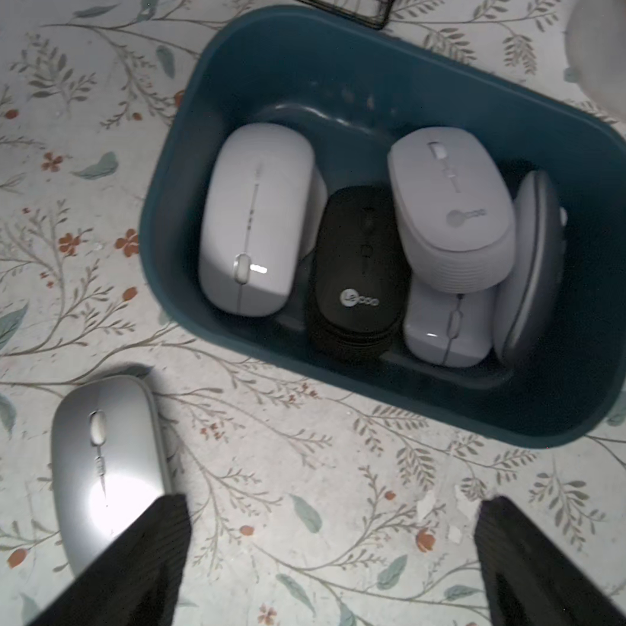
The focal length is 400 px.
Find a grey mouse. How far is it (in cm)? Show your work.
Pixel: (108, 451)
Endpoints: (52, 483), (165, 462)
Span in the image = √((165 - 52)² + (483 - 462)²) = 115 px
Real span ≈ 5.7 cm
Distance from the camera = focal length × real span / span in the image = 400 × 5.7 / 115 = 19.8 cm
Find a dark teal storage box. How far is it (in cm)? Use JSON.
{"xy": [293, 66], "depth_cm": 23.0}
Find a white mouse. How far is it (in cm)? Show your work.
Pixel: (266, 174)
Endpoints: (243, 315), (276, 124)
Span in the image = √((276 - 243)² + (315 - 124)²) = 194 px
Real span ≈ 10.6 cm
Distance from the camera = focal length × real span / span in the image = 400 × 10.6 / 194 = 21.9 cm
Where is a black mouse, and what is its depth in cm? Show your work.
Pixel: (361, 271)
Endpoints: (313, 264), (409, 281)
Span in the image = √((409 - 313)² + (281 - 264)²) = 97 px
Real span ≈ 5.6 cm
Distance from the camera = focal length × real span / span in the image = 400 × 5.6 / 97 = 23.1 cm
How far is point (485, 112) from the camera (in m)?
0.225
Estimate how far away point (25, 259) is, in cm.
23.9
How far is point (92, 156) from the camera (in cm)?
25.0
